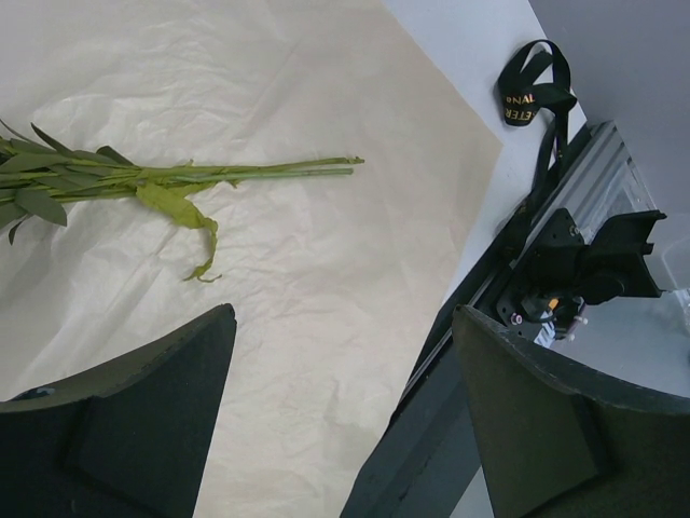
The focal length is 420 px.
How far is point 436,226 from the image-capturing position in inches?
18.21

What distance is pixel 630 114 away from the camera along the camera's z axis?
63.9 centimetres

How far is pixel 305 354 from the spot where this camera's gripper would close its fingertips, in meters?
0.236

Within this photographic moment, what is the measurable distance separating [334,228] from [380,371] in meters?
0.145

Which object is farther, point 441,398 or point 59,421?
point 441,398

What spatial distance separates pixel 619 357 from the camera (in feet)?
2.082

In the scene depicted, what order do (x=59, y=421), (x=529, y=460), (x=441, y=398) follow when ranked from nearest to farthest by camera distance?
(x=59, y=421) < (x=529, y=460) < (x=441, y=398)

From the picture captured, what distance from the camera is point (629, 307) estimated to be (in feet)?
2.155

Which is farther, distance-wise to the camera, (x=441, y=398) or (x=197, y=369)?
(x=441, y=398)

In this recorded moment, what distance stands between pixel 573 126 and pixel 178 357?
26.24 inches

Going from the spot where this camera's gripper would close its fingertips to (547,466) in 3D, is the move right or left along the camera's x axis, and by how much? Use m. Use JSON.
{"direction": "right", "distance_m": 0.040}

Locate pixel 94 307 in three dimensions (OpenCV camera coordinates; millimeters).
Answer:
(-179, 29, 296)

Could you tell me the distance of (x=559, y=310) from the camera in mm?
564

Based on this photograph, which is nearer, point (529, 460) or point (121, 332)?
point (529, 460)

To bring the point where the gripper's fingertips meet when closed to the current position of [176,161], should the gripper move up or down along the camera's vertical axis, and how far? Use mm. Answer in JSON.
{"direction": "up", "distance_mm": 99}

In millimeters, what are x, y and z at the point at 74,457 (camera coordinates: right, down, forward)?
(-41, 29, 63)

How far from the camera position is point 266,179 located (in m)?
0.368

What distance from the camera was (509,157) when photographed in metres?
0.534

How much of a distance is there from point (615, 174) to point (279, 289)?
22.88 inches

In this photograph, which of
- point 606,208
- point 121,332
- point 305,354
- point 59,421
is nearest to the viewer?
point 59,421

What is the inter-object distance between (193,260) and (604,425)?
315 mm

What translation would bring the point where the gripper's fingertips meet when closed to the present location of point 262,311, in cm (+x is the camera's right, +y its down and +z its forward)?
(-7.0, 2.1, 20.9)

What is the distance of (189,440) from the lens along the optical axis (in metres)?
0.108

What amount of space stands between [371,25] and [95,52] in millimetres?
262

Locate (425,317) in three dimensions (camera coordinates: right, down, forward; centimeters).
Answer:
(8.1, 5.4, 44.2)

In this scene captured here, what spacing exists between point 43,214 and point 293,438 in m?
0.253

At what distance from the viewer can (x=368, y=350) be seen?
406 mm
